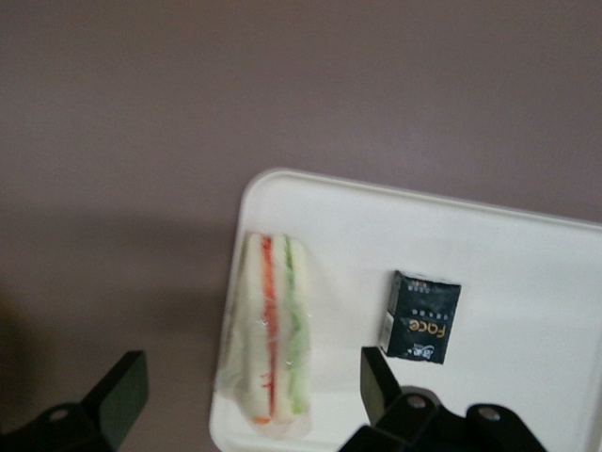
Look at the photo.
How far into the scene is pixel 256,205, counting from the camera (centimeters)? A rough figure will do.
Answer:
32
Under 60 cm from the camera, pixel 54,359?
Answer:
Yes
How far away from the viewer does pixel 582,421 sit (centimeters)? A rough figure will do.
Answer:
36
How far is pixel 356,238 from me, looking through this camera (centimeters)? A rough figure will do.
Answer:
33
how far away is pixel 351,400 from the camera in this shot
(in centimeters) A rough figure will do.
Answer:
34
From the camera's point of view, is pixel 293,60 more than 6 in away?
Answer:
Yes
